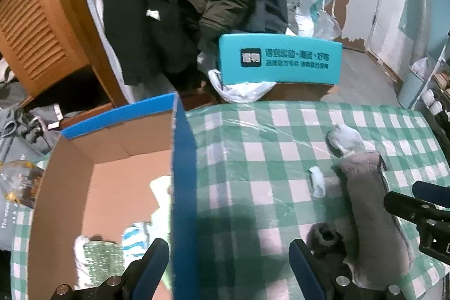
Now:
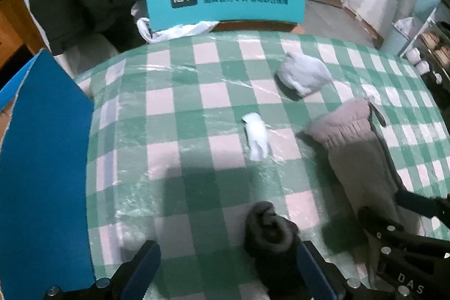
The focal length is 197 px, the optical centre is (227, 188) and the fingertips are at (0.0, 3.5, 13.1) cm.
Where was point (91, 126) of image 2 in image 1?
[197, 160]
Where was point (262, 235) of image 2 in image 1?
[322, 237]
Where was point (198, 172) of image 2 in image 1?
[283, 202]
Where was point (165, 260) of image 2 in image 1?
[264, 256]
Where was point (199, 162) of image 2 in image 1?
[284, 195]
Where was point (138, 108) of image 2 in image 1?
[240, 154]
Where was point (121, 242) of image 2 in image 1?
[235, 245]
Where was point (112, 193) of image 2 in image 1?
[228, 211]
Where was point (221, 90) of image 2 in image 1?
[293, 148]
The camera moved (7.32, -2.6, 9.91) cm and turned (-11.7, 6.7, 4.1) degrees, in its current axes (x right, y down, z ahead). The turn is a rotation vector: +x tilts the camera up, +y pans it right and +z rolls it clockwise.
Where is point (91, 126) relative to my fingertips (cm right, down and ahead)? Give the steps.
Match in image 1: (197, 160)
Lens distortion: too large to triangulate
Depth ≈ 18.1 cm
Right of the camera ≈ -16.0 cm
Down from the camera ≈ -7.3 cm
From the fingertips = (right, down, depth) − fingertips = (-16.0, -7.3, 18.1) − (0.0, 3.5, 13.1) = (-16.0, -10.8, 5.0) cm
Between the fingers? no
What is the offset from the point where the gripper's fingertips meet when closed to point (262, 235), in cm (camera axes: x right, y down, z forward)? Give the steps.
Match in image 1: (322, 237)
Lens distortion: too large to triangulate
Depth ≈ 13.6 cm
Right of the camera ≈ 2.5 cm
Down from the camera ≈ 3.4 cm
From the fingertips = (right, down, depth) − fingertips = (2.5, 3.4, 13.6) − (0.0, 3.5, 13.1) = (2.5, -0.1, 0.5) cm
Between the fingers? maybe
